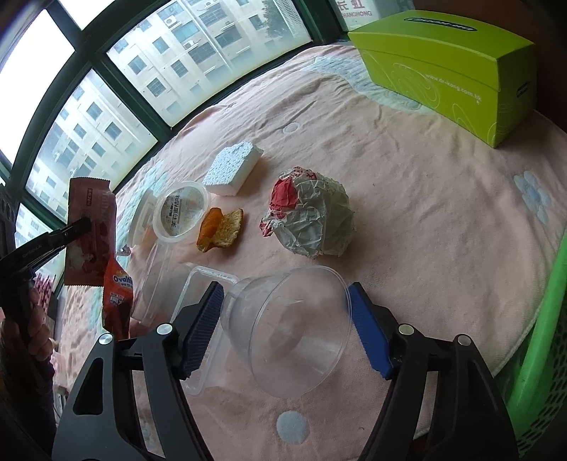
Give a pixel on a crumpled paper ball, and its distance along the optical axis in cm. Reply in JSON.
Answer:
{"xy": [308, 216], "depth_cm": 11.8}

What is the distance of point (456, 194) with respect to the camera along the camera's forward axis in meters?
0.118

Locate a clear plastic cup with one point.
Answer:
(291,330)

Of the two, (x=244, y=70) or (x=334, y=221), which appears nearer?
(x=334, y=221)

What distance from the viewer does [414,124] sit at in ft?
0.555

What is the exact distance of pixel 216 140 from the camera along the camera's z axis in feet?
1.167

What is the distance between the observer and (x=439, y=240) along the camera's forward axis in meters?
0.111

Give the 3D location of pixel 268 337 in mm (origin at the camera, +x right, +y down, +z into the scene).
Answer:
(-11, 69, 127)

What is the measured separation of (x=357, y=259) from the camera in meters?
0.132

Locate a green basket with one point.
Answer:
(542, 340)

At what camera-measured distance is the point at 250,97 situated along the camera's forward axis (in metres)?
0.423

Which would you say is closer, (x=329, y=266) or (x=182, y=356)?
(x=182, y=356)

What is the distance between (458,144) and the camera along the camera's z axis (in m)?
0.134

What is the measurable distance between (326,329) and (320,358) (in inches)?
0.70

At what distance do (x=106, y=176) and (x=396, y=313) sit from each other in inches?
34.21

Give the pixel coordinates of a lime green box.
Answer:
(447,67)

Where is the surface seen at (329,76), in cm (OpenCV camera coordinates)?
(7.8, -26.8, 31.0)

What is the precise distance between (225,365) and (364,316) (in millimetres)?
107

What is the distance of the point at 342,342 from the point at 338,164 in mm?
144

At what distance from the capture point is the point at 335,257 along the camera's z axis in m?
0.140
